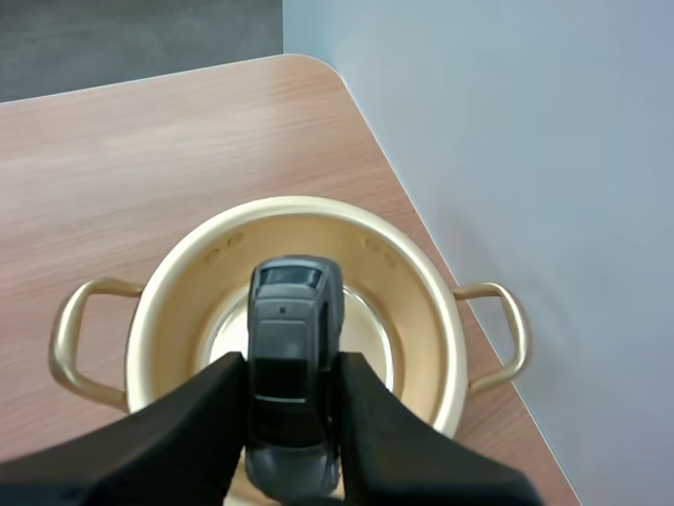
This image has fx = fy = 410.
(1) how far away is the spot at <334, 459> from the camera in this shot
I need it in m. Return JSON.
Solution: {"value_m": 0.109}
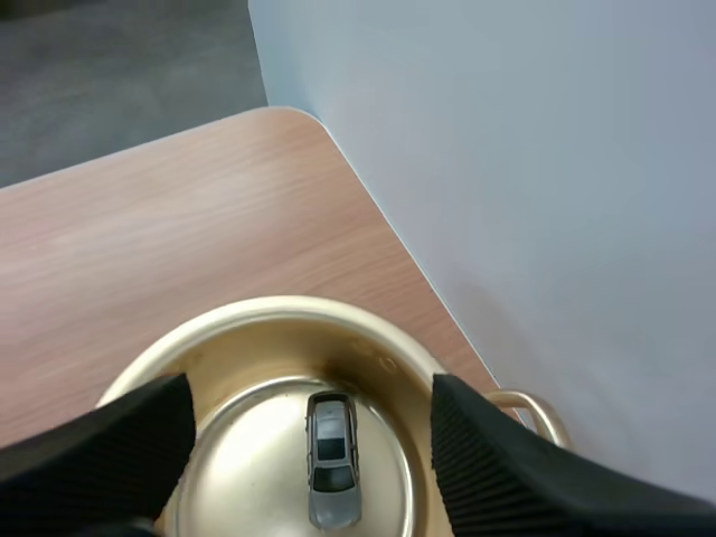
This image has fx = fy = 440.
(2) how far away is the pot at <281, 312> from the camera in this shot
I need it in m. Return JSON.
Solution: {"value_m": 0.179}
